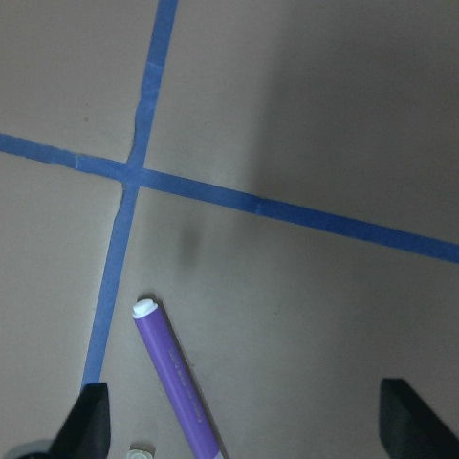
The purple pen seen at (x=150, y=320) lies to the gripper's left.
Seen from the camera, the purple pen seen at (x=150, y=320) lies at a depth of 245 millimeters.
